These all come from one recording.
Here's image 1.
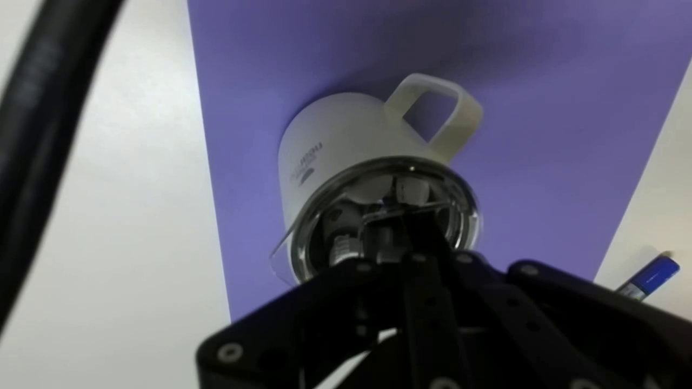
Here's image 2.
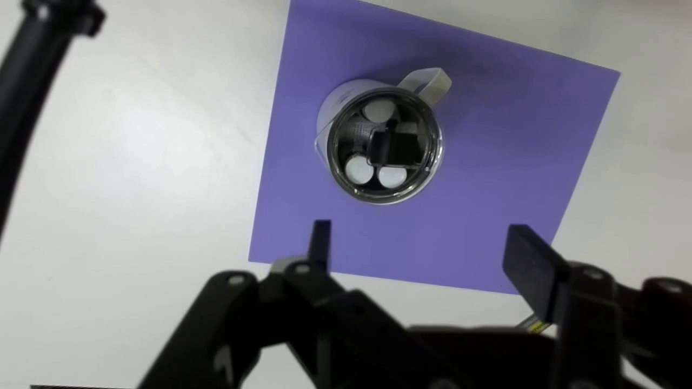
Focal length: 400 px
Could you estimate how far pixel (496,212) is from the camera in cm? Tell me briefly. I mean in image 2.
Pixel (496,212) sits 42.5 centimeters from the camera.
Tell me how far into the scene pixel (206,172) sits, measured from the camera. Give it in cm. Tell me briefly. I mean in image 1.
The z-distance from the camera to pixel (206,172) is 24.1 centimeters.
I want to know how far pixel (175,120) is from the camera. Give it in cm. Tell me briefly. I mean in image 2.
The depth of pixel (175,120) is 34.7 centimeters.
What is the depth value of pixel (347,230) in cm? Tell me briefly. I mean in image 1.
Looking through the camera, pixel (347,230) is about 18.5 centimeters away.
